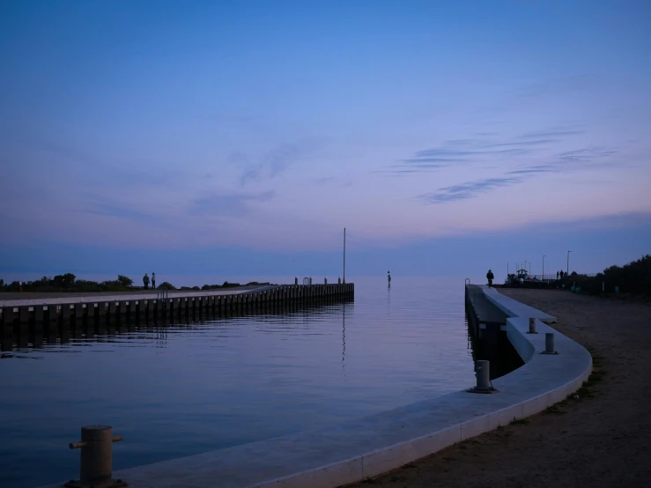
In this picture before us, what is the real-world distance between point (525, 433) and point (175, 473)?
5.04m

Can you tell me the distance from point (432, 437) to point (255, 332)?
84.1 ft

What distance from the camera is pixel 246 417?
14.0 meters

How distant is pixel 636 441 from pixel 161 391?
11.5 meters

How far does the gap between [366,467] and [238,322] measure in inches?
1322

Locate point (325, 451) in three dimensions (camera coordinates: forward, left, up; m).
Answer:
(7.81, 0.00, -2.39)

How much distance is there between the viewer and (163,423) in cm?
1345

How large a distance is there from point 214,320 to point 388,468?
36.0m

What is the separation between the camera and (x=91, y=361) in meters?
22.5

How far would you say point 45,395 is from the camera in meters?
16.2

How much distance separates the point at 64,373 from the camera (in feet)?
65.2

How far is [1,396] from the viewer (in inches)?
630

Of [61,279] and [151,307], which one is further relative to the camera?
[61,279]

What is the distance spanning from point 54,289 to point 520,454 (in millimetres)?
57036

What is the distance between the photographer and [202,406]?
15.1 metres

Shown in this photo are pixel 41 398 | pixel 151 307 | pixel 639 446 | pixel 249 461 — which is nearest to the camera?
pixel 249 461

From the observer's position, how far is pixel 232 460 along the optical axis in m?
7.45

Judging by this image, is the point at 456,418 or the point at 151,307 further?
the point at 151,307

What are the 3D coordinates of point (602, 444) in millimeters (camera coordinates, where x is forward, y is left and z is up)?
(8859, -3632, -2623)

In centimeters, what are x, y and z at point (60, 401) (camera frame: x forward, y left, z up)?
(1566, 614, -364)

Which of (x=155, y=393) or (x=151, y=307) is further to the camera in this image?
(x=151, y=307)

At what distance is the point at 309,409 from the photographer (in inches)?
581

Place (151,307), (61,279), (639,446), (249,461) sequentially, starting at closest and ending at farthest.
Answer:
(249,461) < (639,446) < (151,307) < (61,279)
